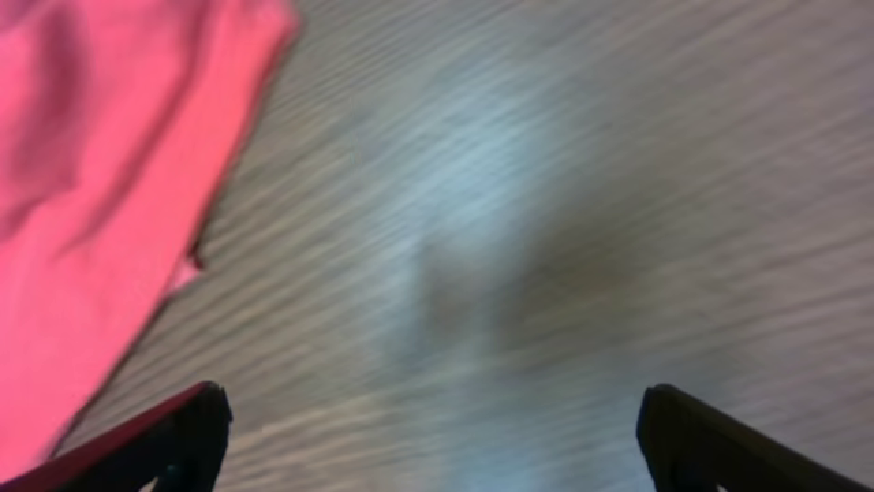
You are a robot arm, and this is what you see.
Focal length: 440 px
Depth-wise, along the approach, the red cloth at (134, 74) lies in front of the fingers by 0.165 meters.
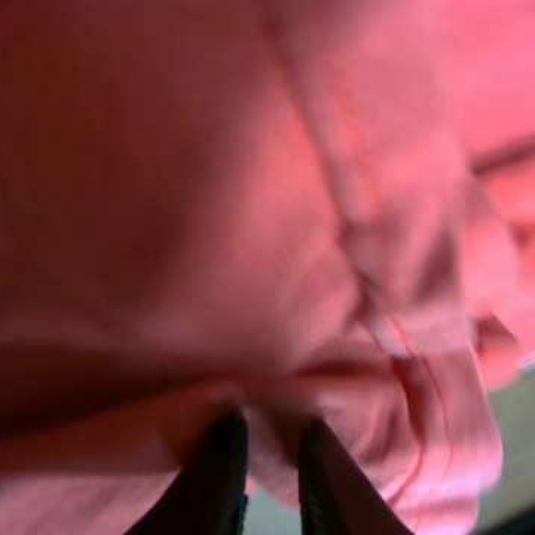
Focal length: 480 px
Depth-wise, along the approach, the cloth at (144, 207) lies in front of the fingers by 0.015 meters.
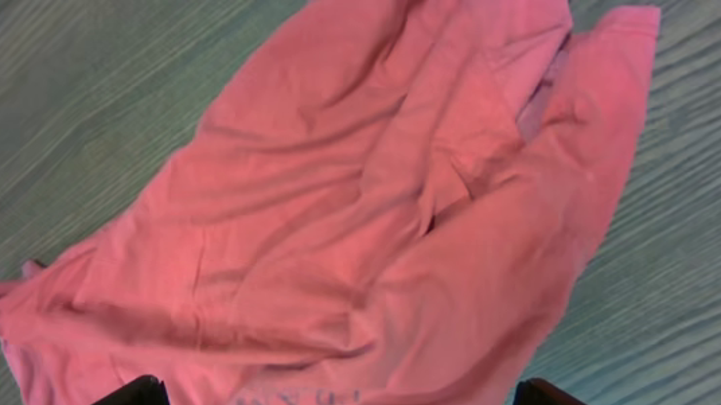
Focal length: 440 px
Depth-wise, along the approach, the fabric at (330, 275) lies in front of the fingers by 0.223 meters.
